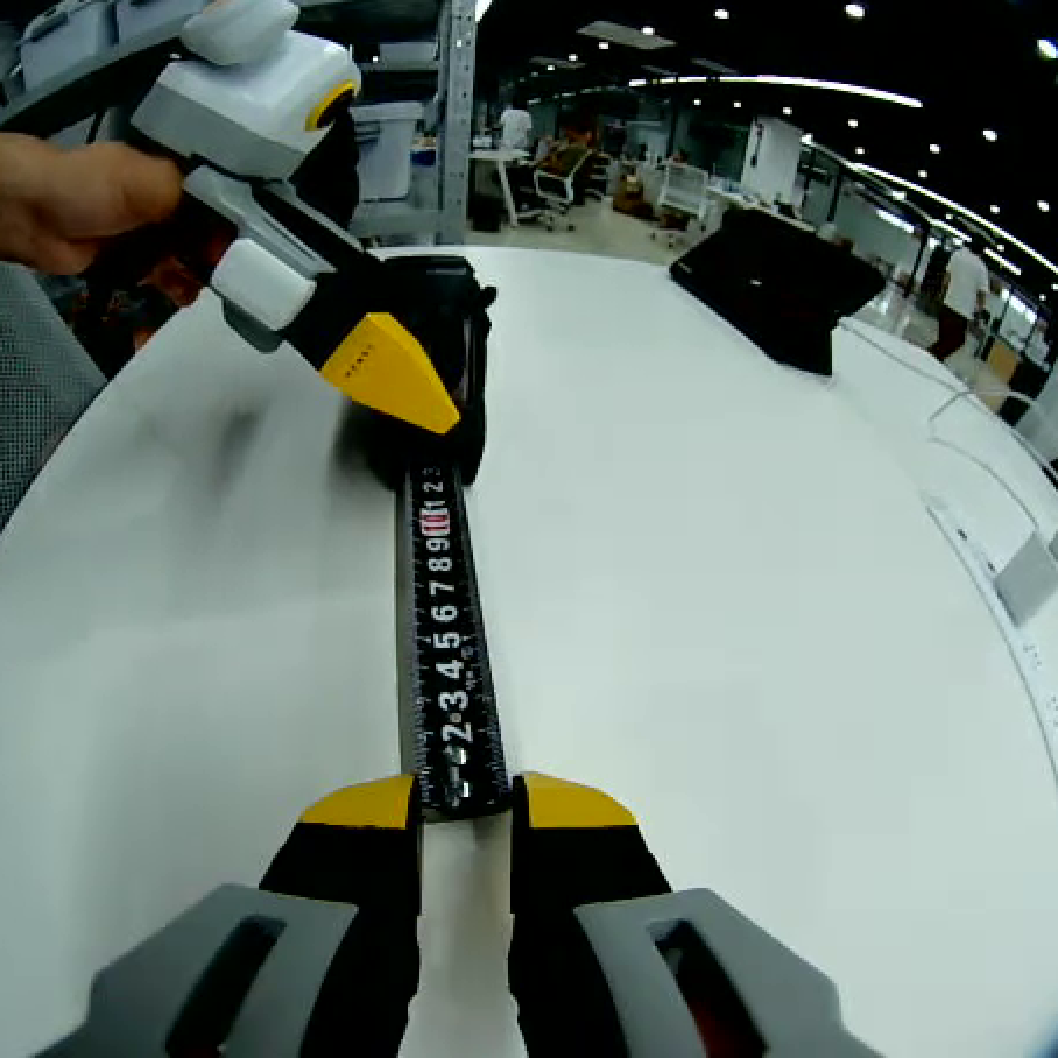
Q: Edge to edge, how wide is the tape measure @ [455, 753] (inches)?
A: About 1.0in
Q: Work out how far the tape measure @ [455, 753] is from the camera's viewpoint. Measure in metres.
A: About 0.114m
